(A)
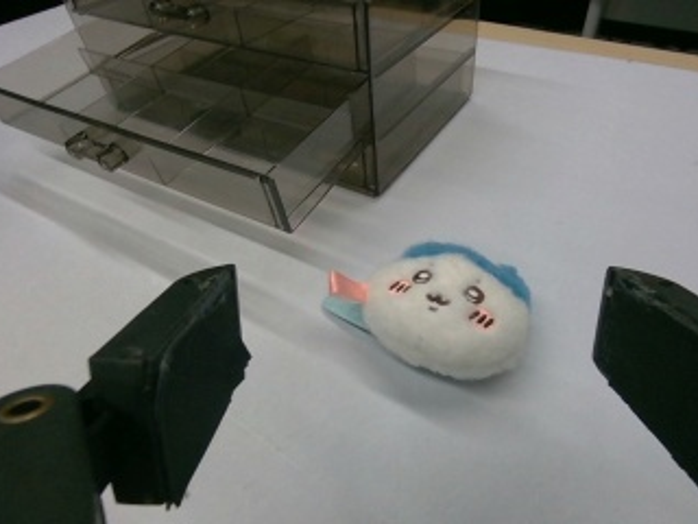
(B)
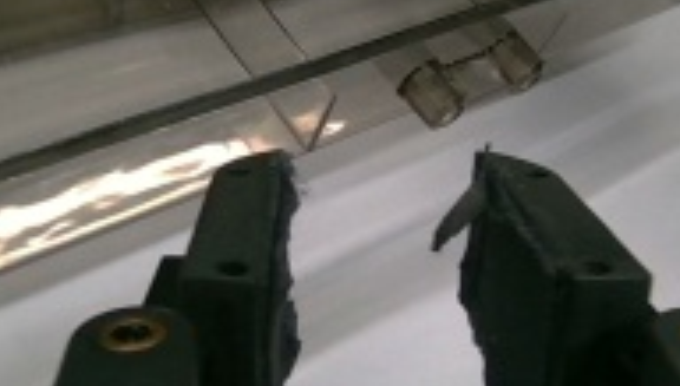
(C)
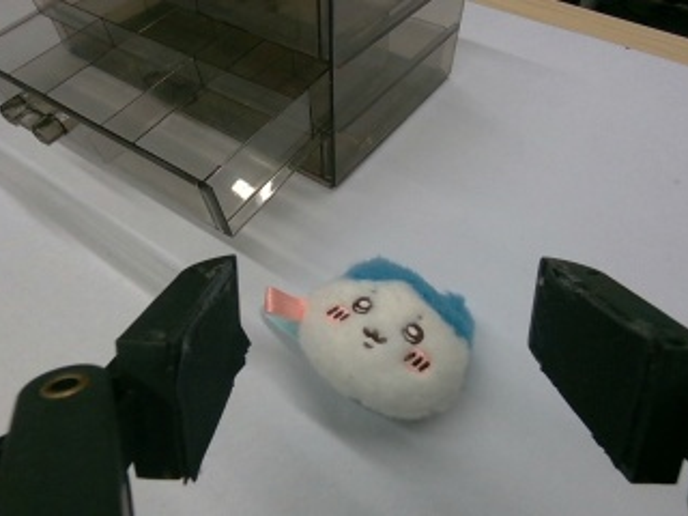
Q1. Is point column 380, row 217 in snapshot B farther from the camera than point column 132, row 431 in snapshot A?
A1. Yes

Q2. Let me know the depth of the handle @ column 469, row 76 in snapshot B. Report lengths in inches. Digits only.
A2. 6.3

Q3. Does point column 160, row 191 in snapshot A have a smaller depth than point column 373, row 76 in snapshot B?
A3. No

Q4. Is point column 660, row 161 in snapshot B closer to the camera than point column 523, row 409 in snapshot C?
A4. No

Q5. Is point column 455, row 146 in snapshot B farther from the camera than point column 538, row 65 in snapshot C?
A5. No

